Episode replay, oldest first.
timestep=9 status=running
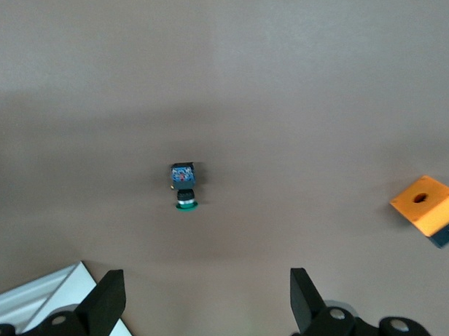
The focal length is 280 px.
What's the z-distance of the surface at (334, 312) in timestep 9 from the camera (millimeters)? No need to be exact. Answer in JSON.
{"result_mm": 103}

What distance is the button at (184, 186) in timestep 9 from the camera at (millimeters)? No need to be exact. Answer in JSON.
{"result_mm": 458}

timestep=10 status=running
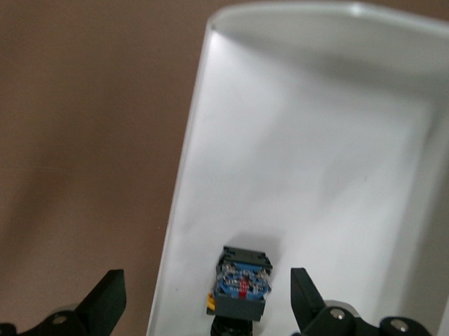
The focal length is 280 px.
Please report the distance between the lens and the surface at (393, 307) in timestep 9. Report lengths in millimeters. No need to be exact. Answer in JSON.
{"result_mm": 551}

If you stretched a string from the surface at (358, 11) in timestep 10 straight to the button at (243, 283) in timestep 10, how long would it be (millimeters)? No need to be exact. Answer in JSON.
{"result_mm": 221}

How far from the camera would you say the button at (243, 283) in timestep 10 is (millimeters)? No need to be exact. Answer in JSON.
{"result_mm": 205}

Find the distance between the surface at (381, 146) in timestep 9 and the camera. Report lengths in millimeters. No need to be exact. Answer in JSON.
{"result_mm": 449}

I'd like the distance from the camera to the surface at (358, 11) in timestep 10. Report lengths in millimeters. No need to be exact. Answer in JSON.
{"result_mm": 211}

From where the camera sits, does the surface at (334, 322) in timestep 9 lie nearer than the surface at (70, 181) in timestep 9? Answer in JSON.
{"result": true}

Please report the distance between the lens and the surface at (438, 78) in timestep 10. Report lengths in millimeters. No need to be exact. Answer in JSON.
{"result_mm": 220}

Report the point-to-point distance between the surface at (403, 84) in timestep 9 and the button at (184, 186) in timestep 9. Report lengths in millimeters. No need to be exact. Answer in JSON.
{"result_mm": 370}

